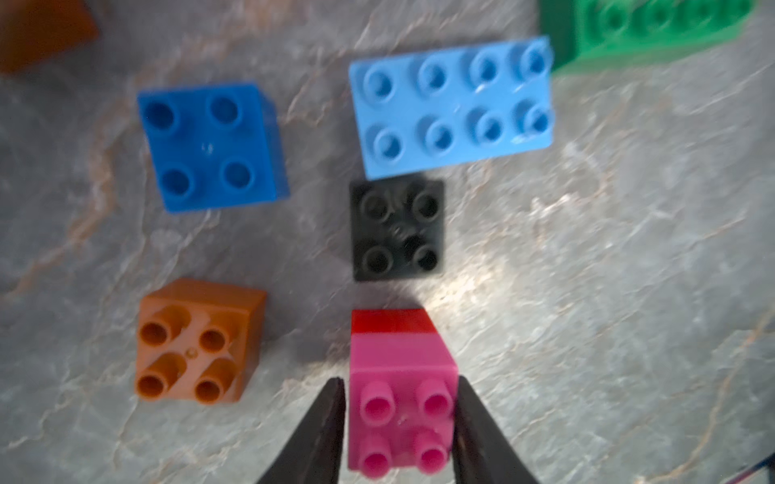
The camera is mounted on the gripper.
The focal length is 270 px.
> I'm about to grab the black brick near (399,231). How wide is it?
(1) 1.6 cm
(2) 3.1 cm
(2)
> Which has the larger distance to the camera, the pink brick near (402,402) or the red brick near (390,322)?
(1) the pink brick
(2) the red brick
(2)
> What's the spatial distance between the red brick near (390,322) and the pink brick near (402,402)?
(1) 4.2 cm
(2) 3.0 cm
(2)
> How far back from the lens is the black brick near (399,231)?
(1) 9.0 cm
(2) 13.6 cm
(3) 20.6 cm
(1)
